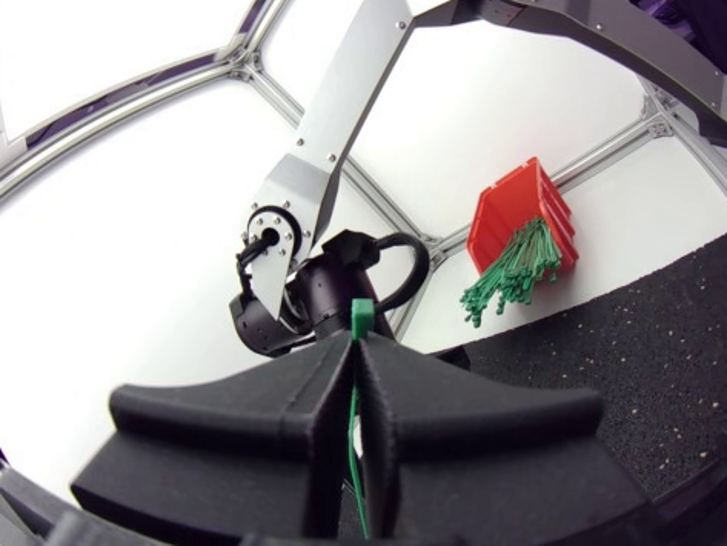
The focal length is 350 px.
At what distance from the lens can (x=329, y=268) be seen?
0.261 m

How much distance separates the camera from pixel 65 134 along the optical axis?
426 millimetres

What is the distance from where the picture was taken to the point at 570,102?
1.796 feet

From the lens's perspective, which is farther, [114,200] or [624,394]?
[114,200]

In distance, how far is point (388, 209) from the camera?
0.893 meters

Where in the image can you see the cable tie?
(361, 317)

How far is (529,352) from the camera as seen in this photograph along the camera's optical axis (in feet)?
1.341

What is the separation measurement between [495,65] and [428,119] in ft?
0.663

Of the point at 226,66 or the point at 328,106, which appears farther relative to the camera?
the point at 226,66

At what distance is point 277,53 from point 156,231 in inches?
21.56

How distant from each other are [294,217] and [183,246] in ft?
1.347

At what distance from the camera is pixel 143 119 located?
585 mm

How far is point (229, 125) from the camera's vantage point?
721 millimetres

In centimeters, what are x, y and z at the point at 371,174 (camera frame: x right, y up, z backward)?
(2.1, 25.6, -88.2)

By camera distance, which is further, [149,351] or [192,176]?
[192,176]

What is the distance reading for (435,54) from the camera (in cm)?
60.8

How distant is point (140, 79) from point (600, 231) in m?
0.905

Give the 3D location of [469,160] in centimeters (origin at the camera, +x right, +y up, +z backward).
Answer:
(24.5, 25.3, -74.1)
